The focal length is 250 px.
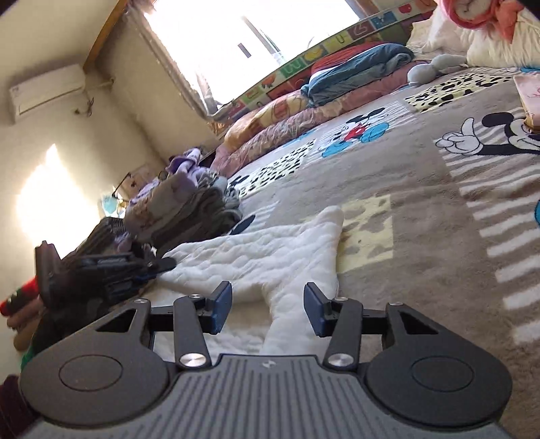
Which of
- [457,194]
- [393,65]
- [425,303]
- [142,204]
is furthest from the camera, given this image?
[393,65]

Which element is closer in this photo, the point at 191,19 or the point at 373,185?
the point at 373,185

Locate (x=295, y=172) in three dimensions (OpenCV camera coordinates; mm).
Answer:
(70, -136, 609)

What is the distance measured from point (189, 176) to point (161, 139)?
1992mm

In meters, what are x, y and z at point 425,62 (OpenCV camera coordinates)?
(0.665, -0.691, 0.719)

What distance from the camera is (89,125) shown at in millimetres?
1736

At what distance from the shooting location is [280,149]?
1.12 metres

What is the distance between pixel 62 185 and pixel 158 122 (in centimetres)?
104.2

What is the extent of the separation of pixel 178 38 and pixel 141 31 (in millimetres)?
351

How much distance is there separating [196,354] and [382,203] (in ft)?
0.87

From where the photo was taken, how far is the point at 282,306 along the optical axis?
0.19m

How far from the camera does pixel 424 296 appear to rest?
14.2 centimetres

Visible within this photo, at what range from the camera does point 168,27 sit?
1415 millimetres

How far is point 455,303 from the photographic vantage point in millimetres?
120

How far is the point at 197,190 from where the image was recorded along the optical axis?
1.766ft

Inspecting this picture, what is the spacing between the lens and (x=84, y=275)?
0.22m

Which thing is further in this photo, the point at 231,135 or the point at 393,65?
the point at 231,135

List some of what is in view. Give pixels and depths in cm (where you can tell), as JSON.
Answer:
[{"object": "Mickey Mouse blanket", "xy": [422, 216], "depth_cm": 20.5}, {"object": "window", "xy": [236, 44]}]
